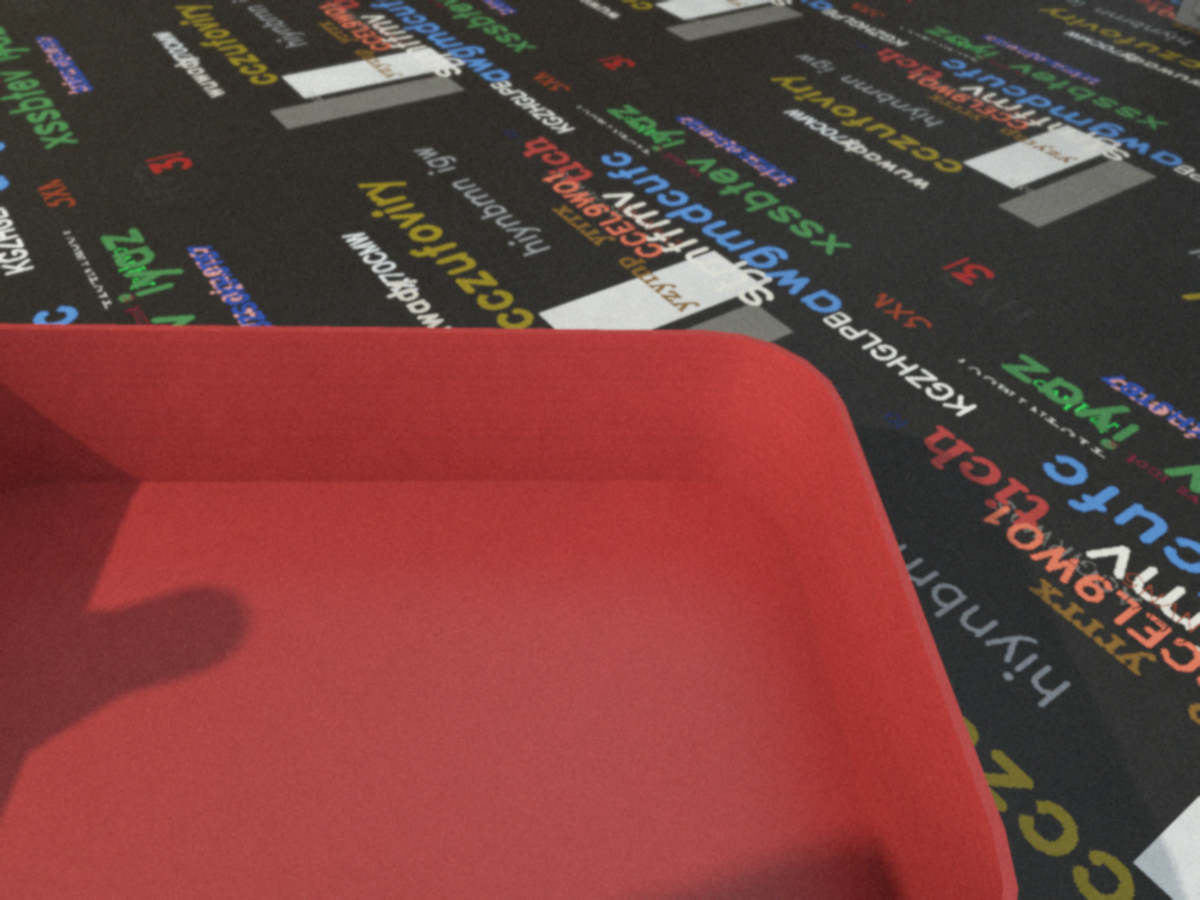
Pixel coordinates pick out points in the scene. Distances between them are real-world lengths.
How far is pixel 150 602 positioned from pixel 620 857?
166 millimetres

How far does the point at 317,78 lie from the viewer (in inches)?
23.65

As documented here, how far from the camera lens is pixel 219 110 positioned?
1.838 feet

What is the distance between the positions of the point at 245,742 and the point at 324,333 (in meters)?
0.123

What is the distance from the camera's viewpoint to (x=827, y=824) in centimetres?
25.9

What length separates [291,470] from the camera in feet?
1.106

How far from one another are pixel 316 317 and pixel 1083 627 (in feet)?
1.065

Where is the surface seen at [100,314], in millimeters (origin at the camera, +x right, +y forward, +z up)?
(-216, 411, 58)

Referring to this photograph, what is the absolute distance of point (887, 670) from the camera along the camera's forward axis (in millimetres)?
245

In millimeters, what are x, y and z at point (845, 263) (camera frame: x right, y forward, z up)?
(122, 475, 93)

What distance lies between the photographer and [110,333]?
293 millimetres

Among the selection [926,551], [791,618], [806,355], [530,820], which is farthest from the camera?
[806,355]

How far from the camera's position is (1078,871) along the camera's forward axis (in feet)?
0.840

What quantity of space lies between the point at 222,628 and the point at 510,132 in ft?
1.199

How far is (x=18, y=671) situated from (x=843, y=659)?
0.242 m

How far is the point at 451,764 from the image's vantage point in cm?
26.5

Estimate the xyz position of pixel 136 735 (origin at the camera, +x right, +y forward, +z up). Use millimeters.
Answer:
(-130, 266, -80)

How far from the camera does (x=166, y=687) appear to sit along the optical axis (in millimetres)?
278

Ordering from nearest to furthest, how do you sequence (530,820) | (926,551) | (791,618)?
(530,820), (791,618), (926,551)

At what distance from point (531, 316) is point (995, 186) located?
29.6 cm

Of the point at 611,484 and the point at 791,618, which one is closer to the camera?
the point at 791,618

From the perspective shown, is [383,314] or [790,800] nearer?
[790,800]
